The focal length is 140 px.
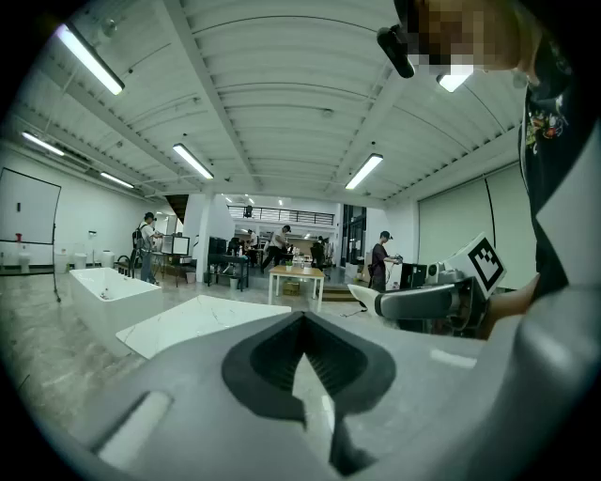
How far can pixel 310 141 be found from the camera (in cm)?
206.2

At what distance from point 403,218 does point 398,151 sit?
1.974 meters

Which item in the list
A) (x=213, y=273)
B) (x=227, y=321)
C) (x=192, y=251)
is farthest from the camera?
(x=192, y=251)

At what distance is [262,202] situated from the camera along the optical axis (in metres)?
5.085

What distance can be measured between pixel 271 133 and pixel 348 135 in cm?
120.0

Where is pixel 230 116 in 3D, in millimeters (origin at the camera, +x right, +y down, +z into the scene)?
(-997, -1754, 1485)

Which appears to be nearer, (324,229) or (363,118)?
(363,118)

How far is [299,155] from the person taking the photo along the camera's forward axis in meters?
2.472

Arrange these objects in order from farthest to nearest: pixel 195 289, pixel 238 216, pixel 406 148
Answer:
1. pixel 238 216
2. pixel 195 289
3. pixel 406 148

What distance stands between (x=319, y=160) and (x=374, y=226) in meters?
3.200

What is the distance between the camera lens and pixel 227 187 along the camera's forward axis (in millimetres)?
3684

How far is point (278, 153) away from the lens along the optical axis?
8.004 feet

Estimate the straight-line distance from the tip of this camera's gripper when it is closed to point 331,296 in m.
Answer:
3.642

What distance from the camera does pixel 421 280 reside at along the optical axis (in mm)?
2222

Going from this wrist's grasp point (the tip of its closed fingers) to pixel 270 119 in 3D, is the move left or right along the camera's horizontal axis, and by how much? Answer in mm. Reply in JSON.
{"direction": "left", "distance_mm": 439}

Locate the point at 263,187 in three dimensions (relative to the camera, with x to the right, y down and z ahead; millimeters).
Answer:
(-1073, -1499, 3782)

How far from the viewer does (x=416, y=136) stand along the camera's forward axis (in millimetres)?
1472

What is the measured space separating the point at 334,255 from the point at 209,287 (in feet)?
13.600

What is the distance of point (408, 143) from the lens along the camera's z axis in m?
1.651

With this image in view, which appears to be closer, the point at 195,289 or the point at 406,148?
the point at 406,148

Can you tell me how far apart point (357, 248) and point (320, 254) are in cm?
142.8

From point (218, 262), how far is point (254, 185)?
2.328m

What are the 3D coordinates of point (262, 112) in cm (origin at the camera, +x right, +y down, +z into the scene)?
(-52.3, -172.2, 148.0)

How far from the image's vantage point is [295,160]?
2636 millimetres

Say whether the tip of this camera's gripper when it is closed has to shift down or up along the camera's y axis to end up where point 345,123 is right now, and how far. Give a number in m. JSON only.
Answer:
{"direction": "up", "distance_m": 1.685}

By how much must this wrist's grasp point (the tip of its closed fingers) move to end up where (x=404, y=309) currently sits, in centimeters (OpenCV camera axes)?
(9.7, 1.7, 0.8)
